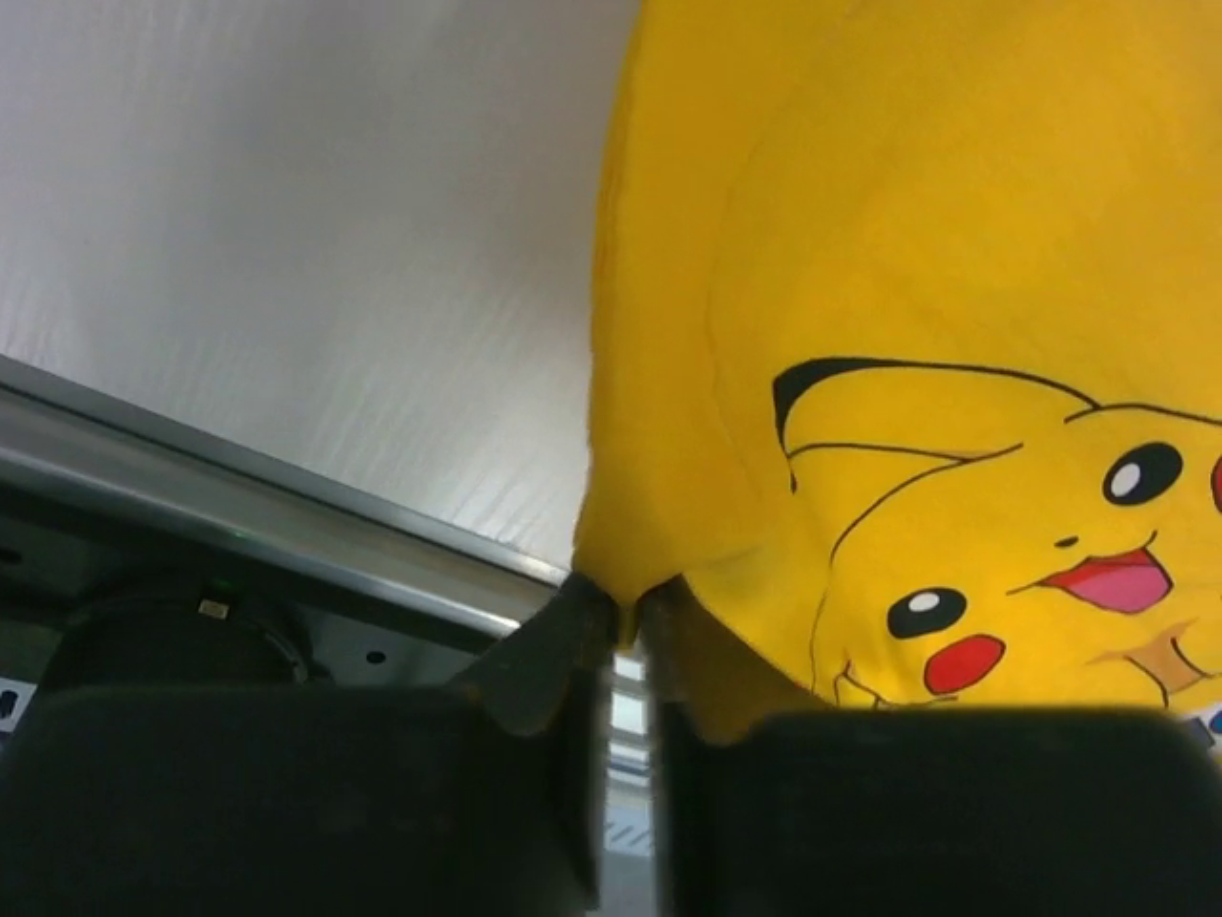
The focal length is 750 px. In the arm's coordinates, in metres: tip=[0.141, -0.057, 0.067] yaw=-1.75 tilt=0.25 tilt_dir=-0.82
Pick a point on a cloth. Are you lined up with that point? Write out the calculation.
Cloth: pixel (905, 402)
Spot straight below the gripper: (593, 400)
Gap right in the image ≈ 0.083 m
Gap up in the image ≈ -0.006 m
Image right, in the arm's axes = (cos(yaw), sin(yaw)) = (cos(-1.75), sin(-1.75)) = (-0.178, -0.984)
Image up, in the arm's axes = (-sin(yaw), cos(yaw)) = (0.984, -0.178)
Move = gap right * image right + gap up * image up = 0.083 * (-0.178, -0.984) + (-0.006) * (0.984, -0.178) = (-0.021, -0.081) m
New position = tip + move = (0.141, -0.057) + (-0.021, -0.081) = (0.120, -0.138) m
Distance to move = sqrt((-0.021)^2 + (-0.081)^2) = 0.084 m
Lined up (within 0.02 m)? 0.084 >= 0.02, so no
